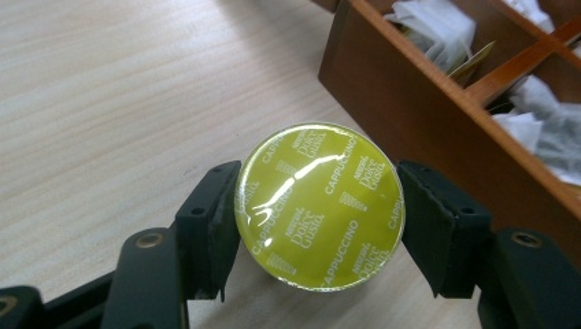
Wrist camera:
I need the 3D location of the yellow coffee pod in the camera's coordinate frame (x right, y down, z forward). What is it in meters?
0.008, 0.012, 0.083
